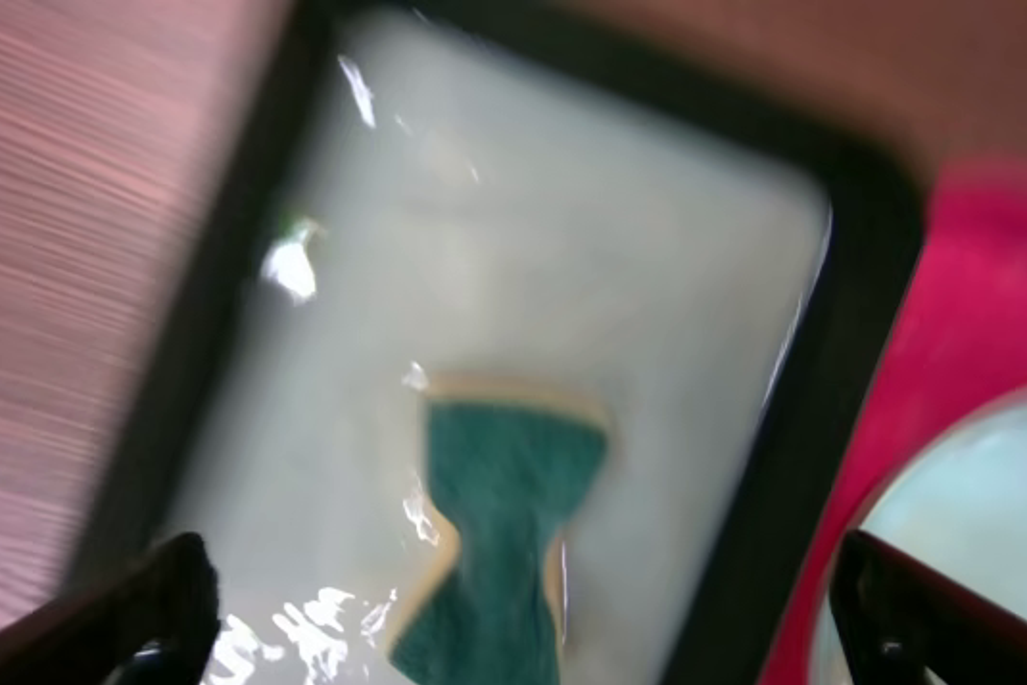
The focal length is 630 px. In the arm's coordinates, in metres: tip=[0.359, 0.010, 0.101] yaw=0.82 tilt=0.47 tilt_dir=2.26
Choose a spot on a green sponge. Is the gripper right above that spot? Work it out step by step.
Green sponge: pixel (517, 440)
Going straight down, the gripper lands at: (502, 468)
Gap right in the picture ≈ 0.004 m
Gap up in the picture ≈ 0.008 m
Picture right, in the arm's axes = (cos(yaw), sin(yaw)) = (cos(0.82), sin(0.82)) = (0.682, 0.731)
Picture up, in the arm's axes = (-sin(yaw), cos(yaw)) = (-0.731, 0.682)
Move = gap right × picture right + gap up × picture up = 0.004 × (0.682, 0.731) + 0.008 × (-0.731, 0.682) = (-0.003, 0.008) m
New position = tip + move = (0.359, 0.010) + (-0.003, 0.008) = (0.356, 0.018) m
Length of the move = √((-0.003)² + 0.008²) = 0.009 m
Lined up (within 0.02 m)? 0.009 < 0.02, so yes
